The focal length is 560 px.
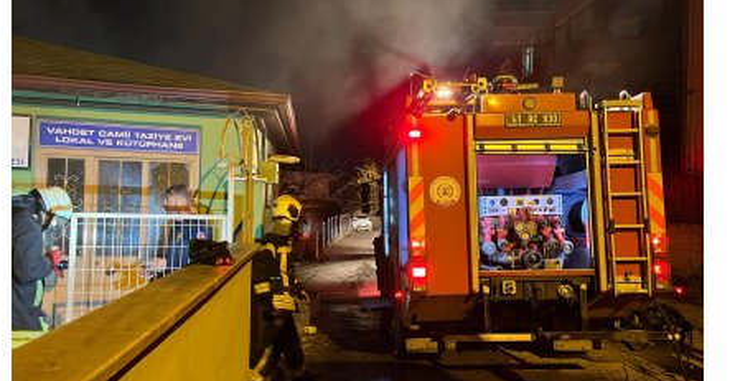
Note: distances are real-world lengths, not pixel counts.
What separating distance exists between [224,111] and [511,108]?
178 inches

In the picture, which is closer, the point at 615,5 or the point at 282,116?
the point at 282,116

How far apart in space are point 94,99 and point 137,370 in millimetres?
7229

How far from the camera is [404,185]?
6.26m

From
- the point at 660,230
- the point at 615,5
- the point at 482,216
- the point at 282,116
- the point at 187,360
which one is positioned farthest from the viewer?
the point at 615,5

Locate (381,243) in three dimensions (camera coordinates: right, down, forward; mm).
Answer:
(244, 920, 9797)

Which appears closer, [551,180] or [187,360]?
[187,360]

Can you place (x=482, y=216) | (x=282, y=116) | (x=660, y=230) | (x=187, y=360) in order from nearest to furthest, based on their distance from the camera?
(x=187, y=360) → (x=660, y=230) → (x=482, y=216) → (x=282, y=116)

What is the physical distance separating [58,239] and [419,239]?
4328 millimetres

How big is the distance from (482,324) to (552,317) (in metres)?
0.82

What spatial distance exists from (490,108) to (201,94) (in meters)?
4.25

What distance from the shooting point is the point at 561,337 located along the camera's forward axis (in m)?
5.63

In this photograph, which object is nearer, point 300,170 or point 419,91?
point 419,91

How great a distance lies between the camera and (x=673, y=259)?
13.8 metres

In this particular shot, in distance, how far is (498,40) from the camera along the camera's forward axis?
2576 centimetres

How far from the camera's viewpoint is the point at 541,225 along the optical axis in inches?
267

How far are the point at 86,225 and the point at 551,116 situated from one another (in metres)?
5.33

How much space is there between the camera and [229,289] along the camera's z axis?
11.3 feet

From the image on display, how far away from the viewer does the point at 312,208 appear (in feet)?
88.0

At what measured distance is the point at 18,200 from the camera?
6065mm

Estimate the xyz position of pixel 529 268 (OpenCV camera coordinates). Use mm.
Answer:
(1808, 862, 6280)

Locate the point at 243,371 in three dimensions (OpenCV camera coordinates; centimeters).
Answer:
(-88, 128, 395)

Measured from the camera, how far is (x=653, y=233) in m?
5.71
